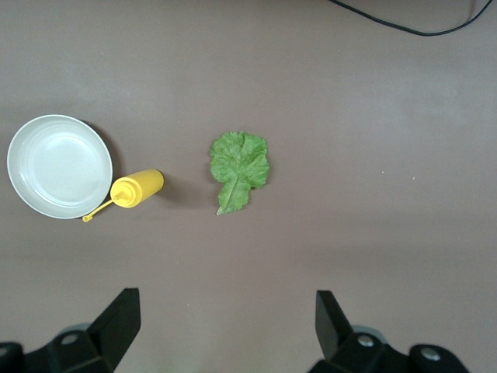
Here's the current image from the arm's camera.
**Question:** What is the lateral distance, with direction, from the gripper tips to the yellow squeeze bottle? Use a full sentence.
**Answer:** The lateral shift required before the jaws line up with the yellow squeeze bottle is 16.1 centimetres to the left.

**Question:** In this image, how far are the gripper's fingertips from the green lettuce leaf? Use a full sentence.
**Answer:** From the fingertips, the distance to the green lettuce leaf comes to 42.0 centimetres.

**Question:** gripper cam: up or down to line up with the yellow squeeze bottle? Use a full sentence.
**Answer:** In the camera picture, the jaws need to travel toward the yellow squeeze bottle by going up.

